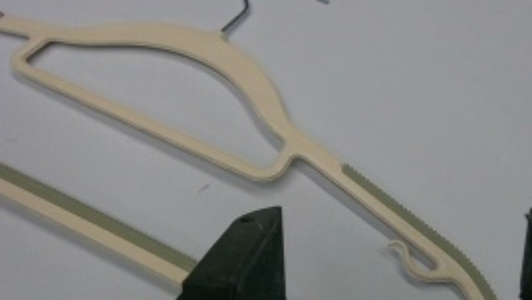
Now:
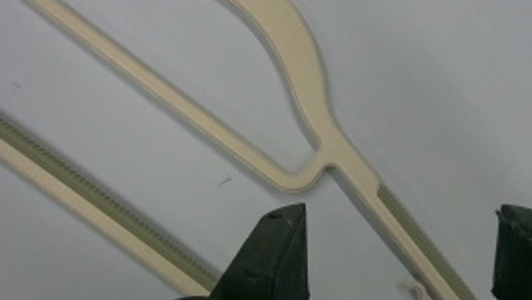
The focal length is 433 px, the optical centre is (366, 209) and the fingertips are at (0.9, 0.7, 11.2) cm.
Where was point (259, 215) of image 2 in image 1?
[232, 217]
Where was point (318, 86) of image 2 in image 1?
[276, 102]
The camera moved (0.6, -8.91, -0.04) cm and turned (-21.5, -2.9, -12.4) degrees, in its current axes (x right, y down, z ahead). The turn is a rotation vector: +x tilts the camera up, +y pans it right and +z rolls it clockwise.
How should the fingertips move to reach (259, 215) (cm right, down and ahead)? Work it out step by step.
In image 1: (232, 217)
Lens distortion: small
Corrected for the turn = (232, 217) rotated by (21.5, 2.9, 12.4) degrees = (266, 20)
Parallax in y = 20 - 215 = -195 px
Pixels from centre = 20 - 209 = -189 px
Depth = (focal length * move down - pixels from centre * move ahead) / parallax = (433 * (-8.91) - (-189) * (-0.04)) / (-195) = (-3858.03 - 7.56) / (-195) = -3865.59 / (-195) = 19.8 cm
Right of the camera = (x - centre x) * depth / focal length = (259 - 366) * 19.8 / 433 = -4.9 cm
Down from the camera = (y - centre y) * depth / focal length = (215 - 209) * 19.8 / 433 = 0.3 cm
Offset = (right, down, depth) - fingertips = (-4.9, 0.3, 19.8) - (0.9, 0.7, 11.2) = (-5.8, -0.4, 8.6) cm
Between the fingers? no
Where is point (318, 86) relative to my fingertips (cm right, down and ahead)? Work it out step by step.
In image 1: (276, 102)
Lens distortion: small
Corrected for the turn = (276, 102) rotated by (21.5, 2.9, 12.4) degrees = (333, -115)
Parallax in y = -115 - 86 = -201 px
Pixels from centre = -115 - 209 = -324 px
Depth = (focal length * move down - pixels from centre * move ahead) / parallax = (433 * (-8.91) - (-324) * (-0.04)) / (-201) = (-3858.03 - 12.96) / (-201) = -3870.99 / (-201) = 19.3 cm
Right of the camera = (x - centre x) * depth / focal length = (318 - 366) * 19.3 / 433 = -2.1 cm
Down from the camera = (y - centre y) * depth / focal length = (86 - 209) * 19.3 / 433 = -5.5 cm
Offset = (right, down, depth) - fingertips = (-2.1, -5.5, 19.3) - (0.9, 0.7, 11.2) = (-3.0, -6.2, 8.1) cm
Between the fingers? no
